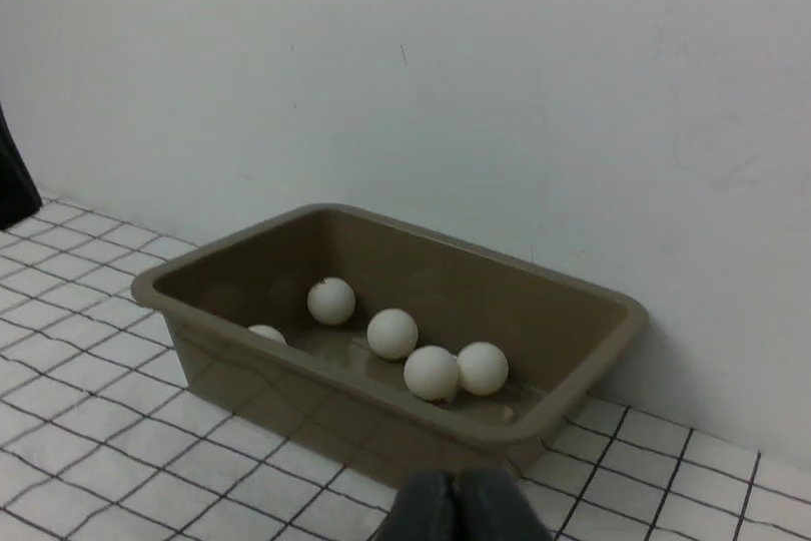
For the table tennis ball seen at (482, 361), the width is 1.4 in.
